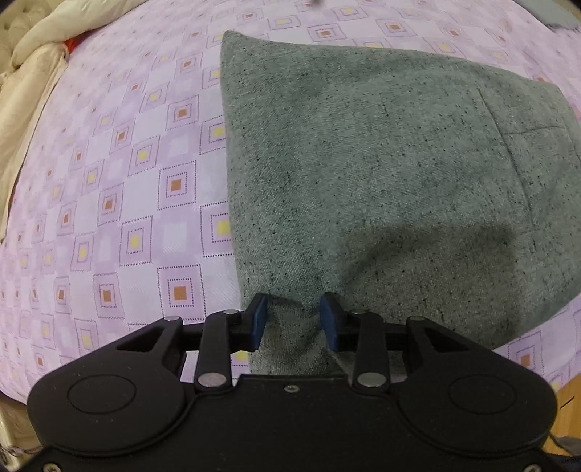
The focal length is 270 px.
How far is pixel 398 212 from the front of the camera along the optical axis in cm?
13.7

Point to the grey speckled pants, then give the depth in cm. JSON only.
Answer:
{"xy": [381, 174], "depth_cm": 14.3}

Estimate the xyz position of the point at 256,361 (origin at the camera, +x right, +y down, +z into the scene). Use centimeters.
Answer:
(-1.9, 6.2, 13.3)

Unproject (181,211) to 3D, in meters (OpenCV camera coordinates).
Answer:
(-0.080, -0.023, 0.183)

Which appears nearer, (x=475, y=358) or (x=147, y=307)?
(x=475, y=358)

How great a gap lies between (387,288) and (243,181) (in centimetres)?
9.9

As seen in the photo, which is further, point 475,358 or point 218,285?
point 218,285

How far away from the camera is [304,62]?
16.9 centimetres

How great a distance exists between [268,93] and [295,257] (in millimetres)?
115

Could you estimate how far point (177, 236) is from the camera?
179mm

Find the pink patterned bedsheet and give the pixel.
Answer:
(120, 203)

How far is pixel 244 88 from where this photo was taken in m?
0.17

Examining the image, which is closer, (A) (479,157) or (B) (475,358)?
(B) (475,358)

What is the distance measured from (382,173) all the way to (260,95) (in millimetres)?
98

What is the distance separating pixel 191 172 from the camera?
190mm

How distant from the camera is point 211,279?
169mm

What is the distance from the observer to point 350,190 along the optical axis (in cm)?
14.4

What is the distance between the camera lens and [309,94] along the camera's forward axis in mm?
162

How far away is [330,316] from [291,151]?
0.10 meters
